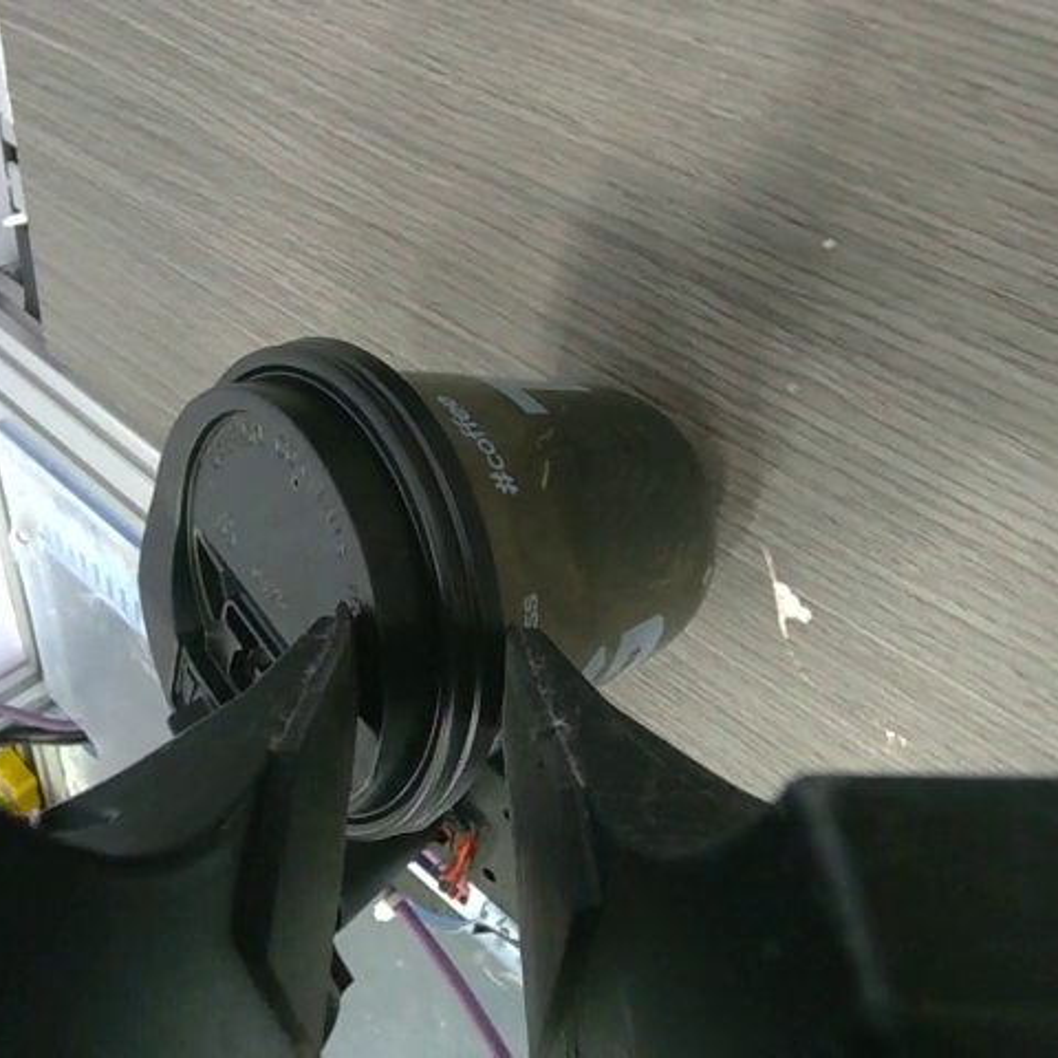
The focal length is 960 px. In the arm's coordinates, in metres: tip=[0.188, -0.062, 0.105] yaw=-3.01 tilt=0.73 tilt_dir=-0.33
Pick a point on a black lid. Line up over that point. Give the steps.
Black lid: at (314, 516)
Spot straight below the gripper: (616, 497)
Offset right in the image ≈ -0.021 m
Offset up in the image ≈ 0.017 m
Image right, in the arm's axes = (cos(yaw), sin(yaw)) = (cos(-3.01), sin(-3.01)) = (-0.991, -0.131)
Image up, in the arm's axes = (-sin(yaw), cos(yaw)) = (0.131, -0.991)
Move = offset right × image right + offset up × image up = -0.021 × (-0.991, -0.131) + 0.017 × (0.131, -0.991) = (0.023, -0.014) m
Goal = tip + move = (0.188, -0.062) + (0.023, -0.014) = (0.211, -0.076) m
Length of the move = √(0.023² + (-0.014)²) = 0.027 m
Lined up to begin with (within 0.02 m)? 0.027 ≥ 0.02, so no
